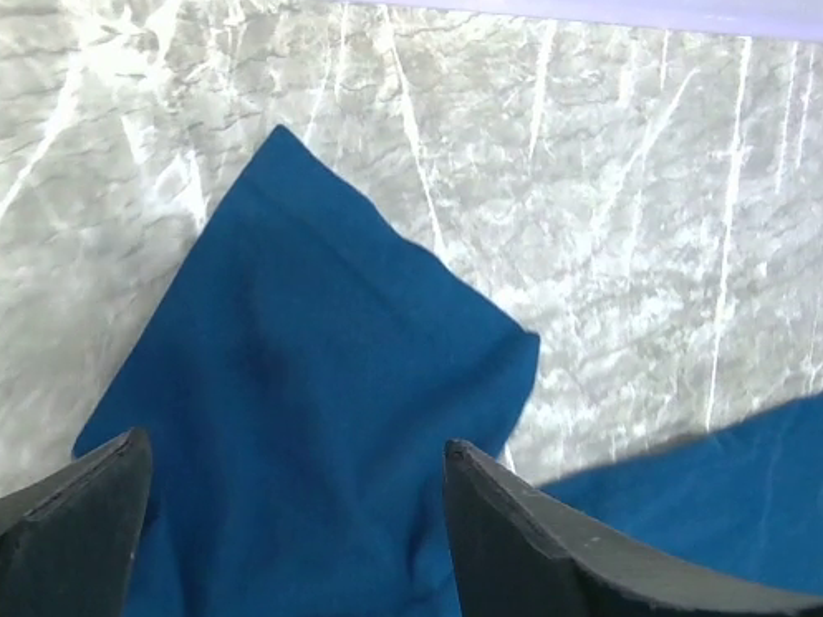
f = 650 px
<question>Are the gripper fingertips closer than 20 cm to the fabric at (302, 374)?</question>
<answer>yes</answer>
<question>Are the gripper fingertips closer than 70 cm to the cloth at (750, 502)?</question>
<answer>yes</answer>
